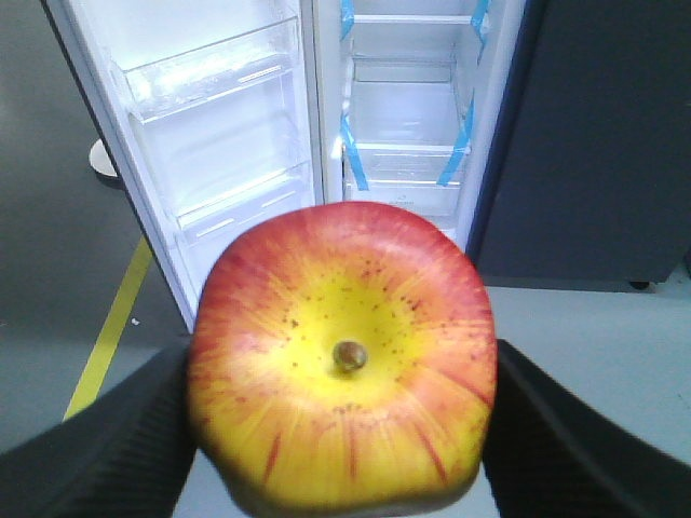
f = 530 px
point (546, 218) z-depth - 1201 mm.
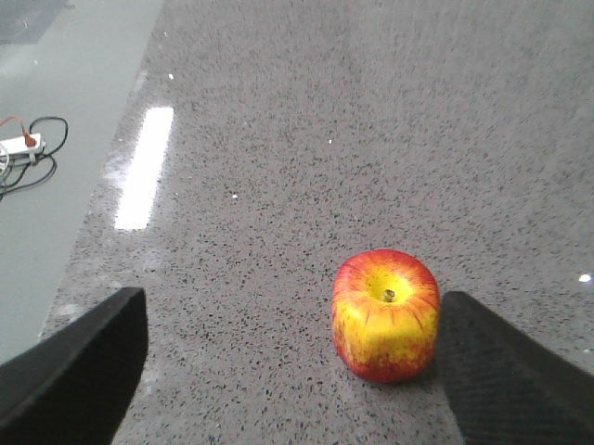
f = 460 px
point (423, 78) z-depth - 507 mm.
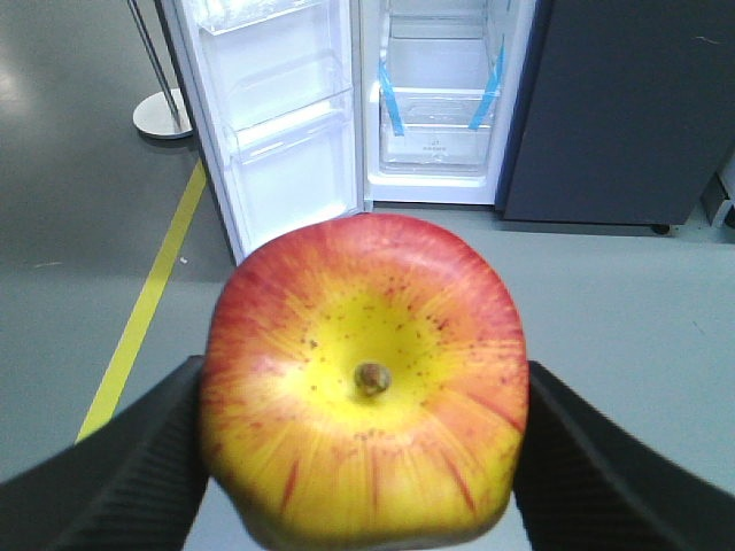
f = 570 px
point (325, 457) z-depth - 95 mm.
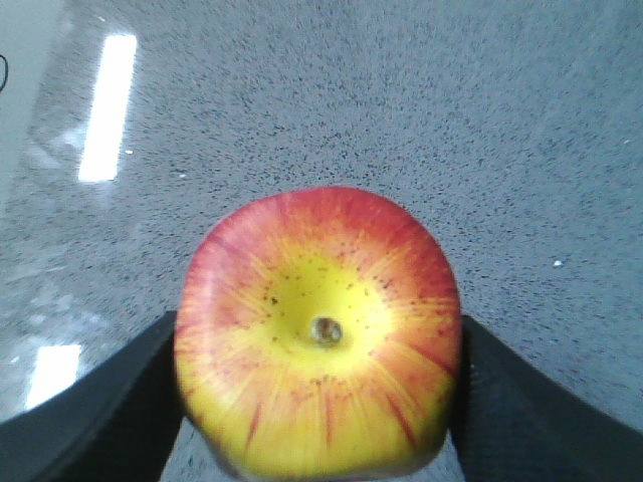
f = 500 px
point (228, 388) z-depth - 83 mm.
